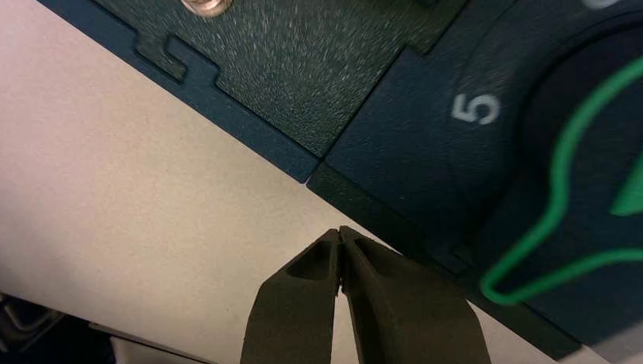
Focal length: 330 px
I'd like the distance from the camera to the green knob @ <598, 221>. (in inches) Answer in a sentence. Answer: It's roughly 2.5 inches from the lens.
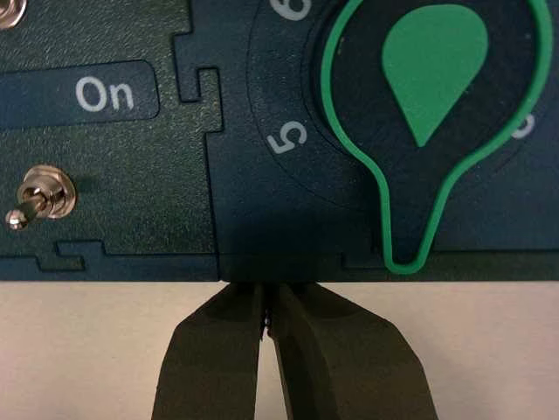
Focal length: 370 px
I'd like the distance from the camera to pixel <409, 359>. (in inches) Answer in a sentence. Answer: It's roughly 3.0 inches from the lens.
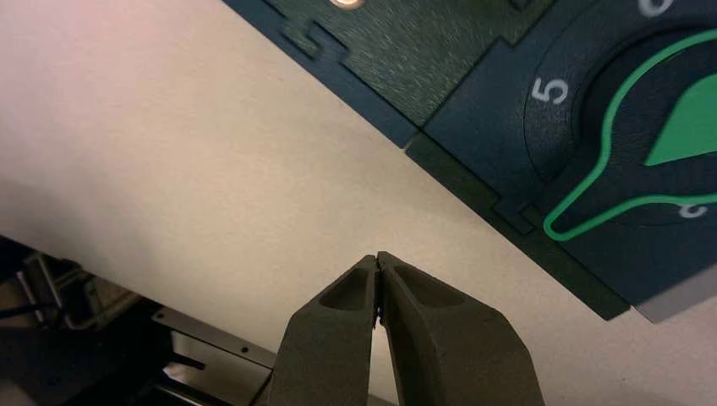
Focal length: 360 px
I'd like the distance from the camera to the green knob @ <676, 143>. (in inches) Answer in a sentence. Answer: It's roughly 3.5 inches from the lens.
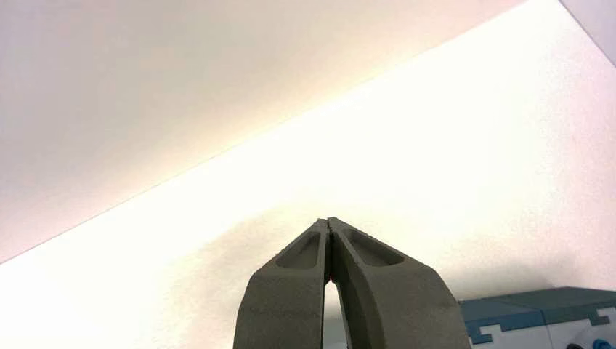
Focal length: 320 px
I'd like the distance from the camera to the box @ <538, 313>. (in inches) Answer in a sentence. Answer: It's roughly 9.6 inches from the lens.
